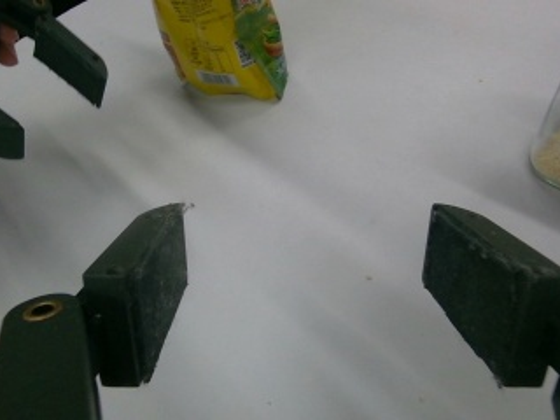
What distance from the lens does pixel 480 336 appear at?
0.079 meters

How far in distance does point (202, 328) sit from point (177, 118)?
16.8 cm

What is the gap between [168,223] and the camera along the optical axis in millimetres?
89

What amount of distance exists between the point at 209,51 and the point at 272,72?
0.044m

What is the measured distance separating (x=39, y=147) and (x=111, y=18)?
215 mm

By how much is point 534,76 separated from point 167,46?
0.239 m

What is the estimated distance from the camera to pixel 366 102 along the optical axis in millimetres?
248

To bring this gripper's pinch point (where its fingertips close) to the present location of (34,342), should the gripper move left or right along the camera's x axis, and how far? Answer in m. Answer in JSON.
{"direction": "left", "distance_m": 0.045}

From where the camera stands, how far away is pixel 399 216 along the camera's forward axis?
192 millimetres

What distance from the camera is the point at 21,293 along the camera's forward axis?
21.6cm

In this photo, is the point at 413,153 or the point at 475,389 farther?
the point at 413,153

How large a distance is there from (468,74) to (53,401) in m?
0.271

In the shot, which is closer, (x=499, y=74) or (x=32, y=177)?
(x=499, y=74)

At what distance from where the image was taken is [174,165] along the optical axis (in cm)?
25.3

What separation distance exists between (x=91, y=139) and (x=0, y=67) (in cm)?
23.5

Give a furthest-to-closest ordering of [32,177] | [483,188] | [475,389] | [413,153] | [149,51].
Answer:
[149,51], [32,177], [413,153], [483,188], [475,389]

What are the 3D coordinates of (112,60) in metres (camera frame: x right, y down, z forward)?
(-0.161, -0.145, 0.363)

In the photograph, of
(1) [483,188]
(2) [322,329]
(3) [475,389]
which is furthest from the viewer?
(1) [483,188]

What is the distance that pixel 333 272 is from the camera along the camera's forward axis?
18.1cm

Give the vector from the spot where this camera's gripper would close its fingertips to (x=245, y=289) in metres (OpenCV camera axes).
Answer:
(-0.024, 0.032, 0.074)

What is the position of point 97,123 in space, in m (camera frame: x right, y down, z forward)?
(-0.147, -0.070, 0.303)

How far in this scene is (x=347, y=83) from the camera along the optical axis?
0.870ft

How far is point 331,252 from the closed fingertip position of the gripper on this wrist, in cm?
7.9

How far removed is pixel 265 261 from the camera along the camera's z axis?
193 mm

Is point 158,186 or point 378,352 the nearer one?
point 378,352

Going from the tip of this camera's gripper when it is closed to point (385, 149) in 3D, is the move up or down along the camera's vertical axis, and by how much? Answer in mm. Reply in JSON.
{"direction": "up", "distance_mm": 41}

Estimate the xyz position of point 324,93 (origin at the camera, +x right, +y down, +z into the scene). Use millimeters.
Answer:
(31, -81, 264)
